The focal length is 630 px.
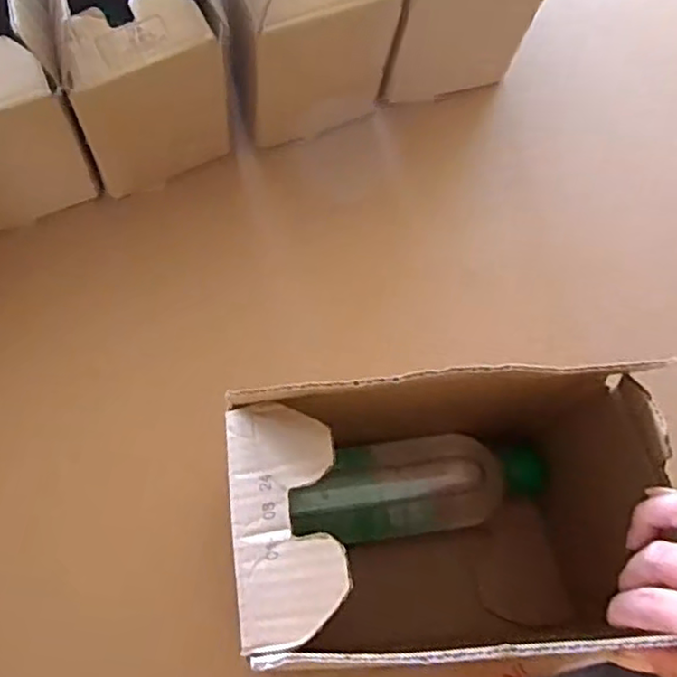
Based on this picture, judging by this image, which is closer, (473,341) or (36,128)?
(36,128)

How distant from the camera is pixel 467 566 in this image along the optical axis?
1.696ft

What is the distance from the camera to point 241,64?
0.52 m

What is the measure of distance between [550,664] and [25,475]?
46.3 centimetres

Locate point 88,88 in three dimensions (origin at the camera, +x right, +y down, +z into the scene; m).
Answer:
(-0.192, -0.192, 0.440)

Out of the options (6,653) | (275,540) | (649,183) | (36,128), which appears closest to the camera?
(275,540)

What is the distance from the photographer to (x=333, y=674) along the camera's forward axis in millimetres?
479

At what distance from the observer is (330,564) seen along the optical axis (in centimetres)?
31.1

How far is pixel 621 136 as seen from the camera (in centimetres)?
66.5

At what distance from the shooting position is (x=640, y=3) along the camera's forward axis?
72.5 centimetres

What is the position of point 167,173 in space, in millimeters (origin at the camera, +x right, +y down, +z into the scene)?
(-169, -163, 584)

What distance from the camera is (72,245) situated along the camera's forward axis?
59.2cm

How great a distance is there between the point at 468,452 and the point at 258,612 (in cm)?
20.8

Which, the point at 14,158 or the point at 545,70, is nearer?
the point at 14,158

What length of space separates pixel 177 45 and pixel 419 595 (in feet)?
1.52

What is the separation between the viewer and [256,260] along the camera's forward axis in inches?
25.50

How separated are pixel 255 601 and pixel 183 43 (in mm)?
393

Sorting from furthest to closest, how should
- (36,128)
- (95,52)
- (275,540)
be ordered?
(36,128), (95,52), (275,540)

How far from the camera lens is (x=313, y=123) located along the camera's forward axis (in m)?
0.62

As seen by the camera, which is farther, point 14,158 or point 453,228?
point 453,228

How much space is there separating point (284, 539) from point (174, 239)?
0.39m

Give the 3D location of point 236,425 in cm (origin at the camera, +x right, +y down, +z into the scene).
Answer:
(-6.1, 4.9, 36.3)

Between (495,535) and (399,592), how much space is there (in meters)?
0.09
